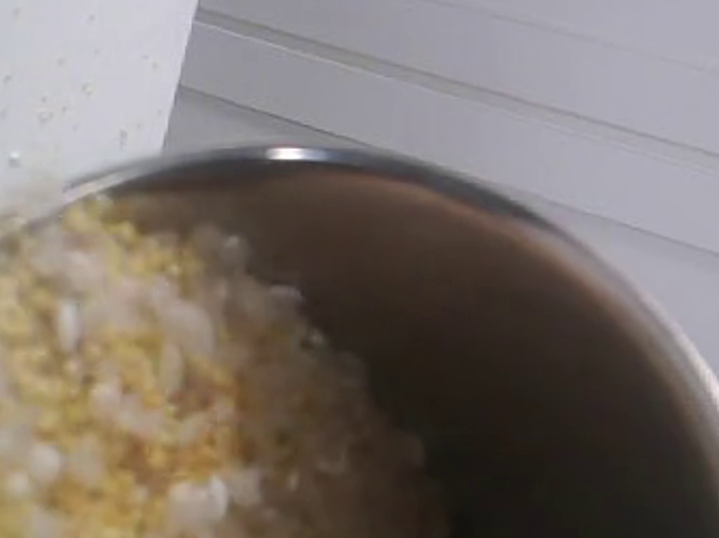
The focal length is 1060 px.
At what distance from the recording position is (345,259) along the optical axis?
0.320 feet

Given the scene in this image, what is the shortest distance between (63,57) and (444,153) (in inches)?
24.51

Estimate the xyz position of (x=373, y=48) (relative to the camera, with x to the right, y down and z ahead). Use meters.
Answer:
(0.013, -0.204, 0.988)

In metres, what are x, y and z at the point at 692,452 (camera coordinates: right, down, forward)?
(0.027, 0.015, 0.089)

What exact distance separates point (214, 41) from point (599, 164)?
0.40 metres

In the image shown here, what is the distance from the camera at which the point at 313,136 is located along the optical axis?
40.05 inches

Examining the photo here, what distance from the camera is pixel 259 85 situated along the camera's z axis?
1.04 metres

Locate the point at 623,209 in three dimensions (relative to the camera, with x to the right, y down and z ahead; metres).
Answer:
(0.219, -0.049, 0.899)

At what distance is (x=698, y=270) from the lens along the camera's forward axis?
874 millimetres

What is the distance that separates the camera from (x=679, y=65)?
87.4 cm

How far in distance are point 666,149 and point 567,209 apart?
93 mm

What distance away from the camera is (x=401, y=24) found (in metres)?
0.97

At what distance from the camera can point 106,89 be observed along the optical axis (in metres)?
0.41

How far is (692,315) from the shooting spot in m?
0.87

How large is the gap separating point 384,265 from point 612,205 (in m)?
0.83

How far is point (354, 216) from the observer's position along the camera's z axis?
9.3 cm
